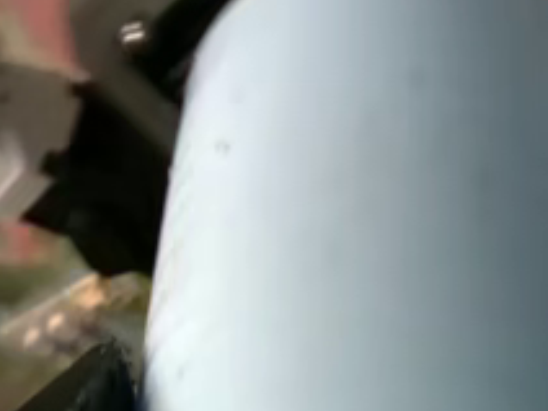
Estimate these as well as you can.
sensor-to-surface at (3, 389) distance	1728 mm
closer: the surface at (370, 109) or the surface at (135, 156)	The surface at (370, 109)
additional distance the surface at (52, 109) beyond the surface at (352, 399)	386 mm
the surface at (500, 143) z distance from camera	90 mm
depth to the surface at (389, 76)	96 mm
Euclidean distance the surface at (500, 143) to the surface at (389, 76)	15 mm
